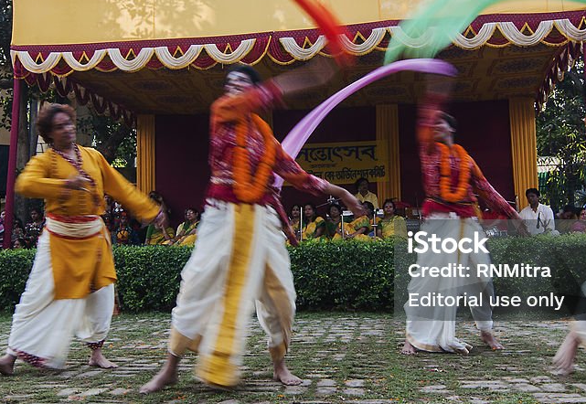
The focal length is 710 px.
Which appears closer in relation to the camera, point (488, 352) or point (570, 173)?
point (488, 352)

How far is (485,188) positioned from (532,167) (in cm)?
797

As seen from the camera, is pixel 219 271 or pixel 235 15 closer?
pixel 219 271

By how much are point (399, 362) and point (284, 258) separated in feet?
4.36

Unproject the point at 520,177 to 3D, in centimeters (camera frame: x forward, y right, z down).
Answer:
(1292, 417, -45)

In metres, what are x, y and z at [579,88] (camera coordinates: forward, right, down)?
(16.92, 6.92, -2.75)

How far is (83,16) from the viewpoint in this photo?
9817mm

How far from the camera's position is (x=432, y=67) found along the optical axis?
854 cm

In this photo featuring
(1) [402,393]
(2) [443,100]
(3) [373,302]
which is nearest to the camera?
(1) [402,393]

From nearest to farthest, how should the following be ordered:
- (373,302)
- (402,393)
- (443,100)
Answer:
(402,393)
(373,302)
(443,100)

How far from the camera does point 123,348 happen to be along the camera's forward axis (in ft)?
19.7

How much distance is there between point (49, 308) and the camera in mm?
4725

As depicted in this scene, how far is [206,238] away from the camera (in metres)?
4.07

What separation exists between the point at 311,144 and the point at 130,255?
5.38 meters

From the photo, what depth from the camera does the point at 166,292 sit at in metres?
9.22

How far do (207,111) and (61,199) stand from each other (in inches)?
379

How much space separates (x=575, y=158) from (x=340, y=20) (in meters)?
10.7

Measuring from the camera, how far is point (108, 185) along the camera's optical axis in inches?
197

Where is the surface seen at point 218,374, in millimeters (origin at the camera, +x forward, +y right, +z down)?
(3805, -390, 907)

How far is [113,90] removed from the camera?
12352 mm

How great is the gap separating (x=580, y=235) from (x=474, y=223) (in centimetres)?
371

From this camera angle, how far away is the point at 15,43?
9.85 m

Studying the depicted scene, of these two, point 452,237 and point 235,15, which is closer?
point 452,237
